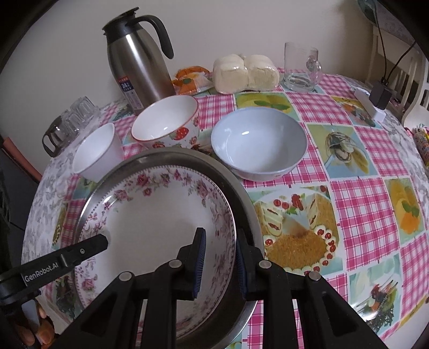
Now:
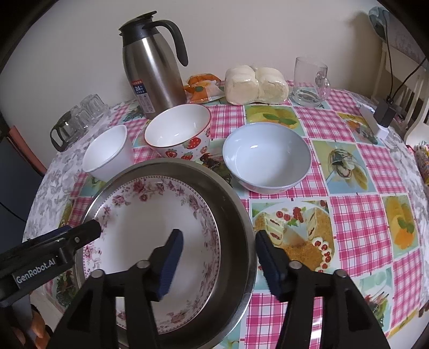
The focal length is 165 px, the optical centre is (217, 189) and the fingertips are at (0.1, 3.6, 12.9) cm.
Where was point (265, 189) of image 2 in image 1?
[260, 176]
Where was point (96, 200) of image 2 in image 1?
[89, 200]
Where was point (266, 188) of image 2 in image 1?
[261, 174]
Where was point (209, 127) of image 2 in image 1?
[197, 117]
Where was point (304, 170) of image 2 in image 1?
[300, 153]
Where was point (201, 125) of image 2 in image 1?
[188, 114]
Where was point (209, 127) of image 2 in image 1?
[196, 116]
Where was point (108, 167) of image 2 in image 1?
[97, 166]
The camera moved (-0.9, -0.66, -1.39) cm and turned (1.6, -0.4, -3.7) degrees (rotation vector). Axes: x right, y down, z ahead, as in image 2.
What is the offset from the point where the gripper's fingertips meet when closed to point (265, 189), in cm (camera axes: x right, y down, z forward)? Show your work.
In image 1: (260, 176)
Lens distortion: small
Corrected for the turn = (260, 176) rotated by (-1.6, 0.4, 3.7) degrees = (262, 183)
Parallax in y = 183 − 189 = -6 px, too small to triangulate
Depth by eye ≈ 17.0 cm
Right of the camera ≈ 5.1 cm
Down from the camera ≈ 0.1 cm
Offset = (right, down, depth) − fingertips = (5.1, 0.1, 17.0) − (0.1, 3.6, 12.9) = (5.0, -3.5, 4.1) cm
Between the fingers? no
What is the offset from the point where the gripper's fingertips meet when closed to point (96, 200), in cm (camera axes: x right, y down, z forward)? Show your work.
In image 1: (89, 200)
Lens distortion: too large to triangulate
Depth by eye ≈ 18.5 cm
Right of the camera ≈ -16.9 cm
Down from the camera ≈ 1.5 cm
Offset = (right, down, depth) − fingertips = (-16.9, 1.5, 18.5) − (0.1, 3.6, 12.9) = (-17.0, -2.1, 5.6) cm
Between the fingers? no
